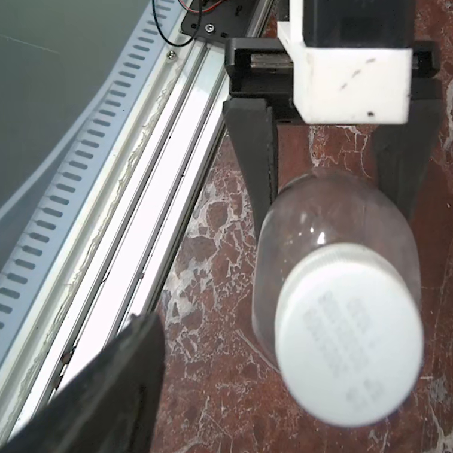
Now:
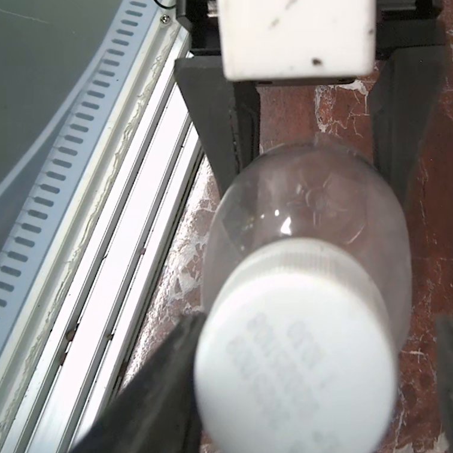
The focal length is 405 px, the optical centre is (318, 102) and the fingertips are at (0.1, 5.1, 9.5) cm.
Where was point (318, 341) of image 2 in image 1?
[369, 313]
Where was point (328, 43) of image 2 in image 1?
[379, 102]
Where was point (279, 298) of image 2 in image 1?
[343, 281]
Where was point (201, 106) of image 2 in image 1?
[243, 140]
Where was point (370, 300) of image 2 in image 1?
[404, 288]
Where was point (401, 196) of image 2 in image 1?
[408, 220]
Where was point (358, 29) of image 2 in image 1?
[399, 93]
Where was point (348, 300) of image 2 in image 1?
[392, 285]
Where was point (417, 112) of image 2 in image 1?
[420, 152]
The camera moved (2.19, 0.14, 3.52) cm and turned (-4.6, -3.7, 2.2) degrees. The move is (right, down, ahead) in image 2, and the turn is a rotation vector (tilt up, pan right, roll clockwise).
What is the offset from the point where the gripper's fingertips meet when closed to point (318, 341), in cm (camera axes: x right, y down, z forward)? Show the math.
Same point in image 1: (369, 313)
Lens distortion: small
With the camera's turn undone = (369, 313) rotated by (4.6, 3.7, -2.2) degrees = (401, 273)
Parallax in x = 401 − 318 = 83 px
Pixels from centre = 401 − 318 = 83 px
Depth = (focal length × move right − pixels from centre × move ahead) / parallax = (405 × 2.19 − 83 × 3.52) / 83 = (886.95 − 292.16) / 83 = 594.79 / 83 = 7.2 cm
Right of the camera ≈ 0.0 cm
Down from the camera ≈ 4.0 cm
Offset = (right, down, depth) − fingertips = (0.0, 4.0, 7.2) − (0.1, 5.1, 9.5) = (-0.1, -1.1, -2.3) cm
Between the fingers? no
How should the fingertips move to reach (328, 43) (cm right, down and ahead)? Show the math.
Same point in image 1: (379, 102)
Lens distortion: small
With the camera's turn undone = (379, 102) rotated by (4.6, 3.7, -2.2) degrees = (406, 66)
Parallax in x = 406 − 328 = 78 px
Pixels from centre = 406 − 318 = 88 px
Depth = (focal length × move right − pixels from centre × move ahead) / parallax = (405 × 2.19 − 88 × 3.52) / 78 = (886.95 − 309.76) / 78 = 577.19 / 78 = 7.4 cm
Right of the camera = (x − centre x) × depth / focal length = (328 − 318) × 7.4 / 405 = 0.2 cm
Down from the camera = (y − centre y) × depth / focal length = (43 − 102) × 7.4 / 405 = -1.1 cm
Offset = (right, down, depth) − fingertips = (0.2, -1.1, 7.4) − (0.1, 5.1, 9.5) = (0.1, -6.2, -2.1) cm
Between the fingers? no
